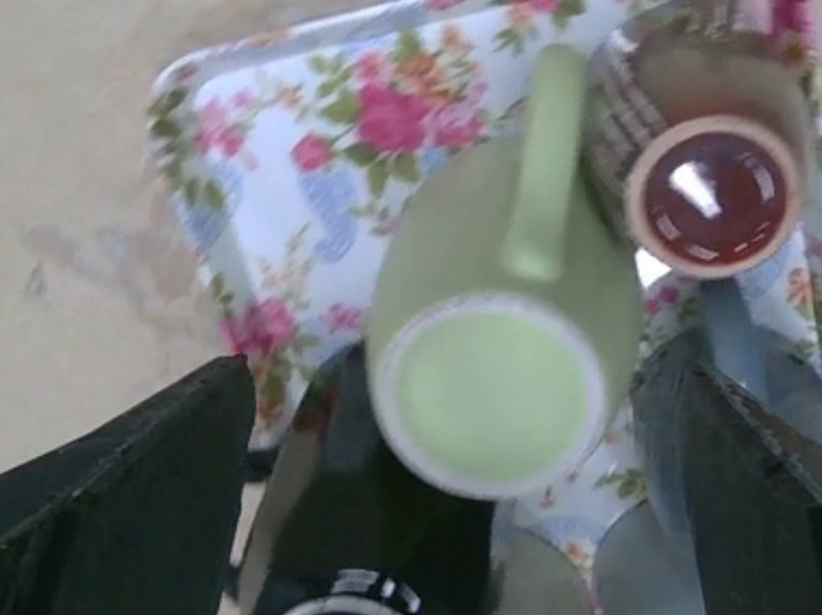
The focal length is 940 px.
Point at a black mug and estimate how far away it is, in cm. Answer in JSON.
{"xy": [368, 548], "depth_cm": 24.4}
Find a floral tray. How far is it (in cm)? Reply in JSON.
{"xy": [312, 114], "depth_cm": 31.3}
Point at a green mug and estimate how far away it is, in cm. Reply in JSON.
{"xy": [503, 320], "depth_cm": 22.0}
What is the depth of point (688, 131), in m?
0.217
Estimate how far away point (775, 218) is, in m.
0.221
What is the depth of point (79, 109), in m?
0.321
